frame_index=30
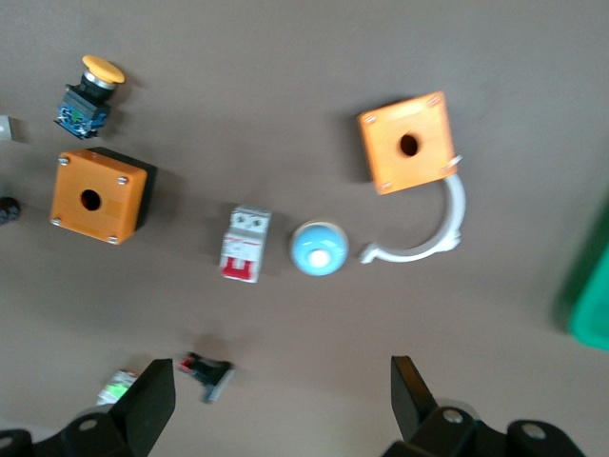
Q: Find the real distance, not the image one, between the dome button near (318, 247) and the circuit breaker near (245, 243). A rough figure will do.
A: roughly 8 centimetres
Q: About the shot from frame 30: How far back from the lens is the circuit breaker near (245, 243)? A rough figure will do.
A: roughly 37 centimetres
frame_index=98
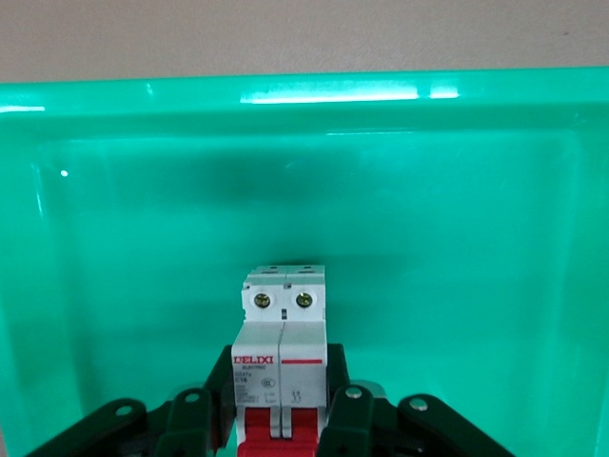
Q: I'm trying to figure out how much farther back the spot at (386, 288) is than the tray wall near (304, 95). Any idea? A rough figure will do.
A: roughly 4 centimetres
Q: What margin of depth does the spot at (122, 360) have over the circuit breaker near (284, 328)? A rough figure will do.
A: roughly 6 centimetres
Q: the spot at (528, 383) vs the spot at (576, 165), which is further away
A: the spot at (528, 383)
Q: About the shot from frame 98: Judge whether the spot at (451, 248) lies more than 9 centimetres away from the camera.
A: yes
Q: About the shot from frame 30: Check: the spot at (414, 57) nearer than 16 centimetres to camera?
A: no
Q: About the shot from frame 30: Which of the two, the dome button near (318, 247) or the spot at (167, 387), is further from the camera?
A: the dome button near (318, 247)
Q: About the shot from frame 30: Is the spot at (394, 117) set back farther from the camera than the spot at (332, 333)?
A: no
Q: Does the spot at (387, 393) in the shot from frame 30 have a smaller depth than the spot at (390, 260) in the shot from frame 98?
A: no
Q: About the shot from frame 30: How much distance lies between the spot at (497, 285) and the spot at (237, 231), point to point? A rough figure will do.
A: roughly 32 centimetres
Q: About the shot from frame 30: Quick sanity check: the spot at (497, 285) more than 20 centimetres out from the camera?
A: yes
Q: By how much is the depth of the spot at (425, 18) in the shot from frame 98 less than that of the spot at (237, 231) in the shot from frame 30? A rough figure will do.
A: 21 centimetres
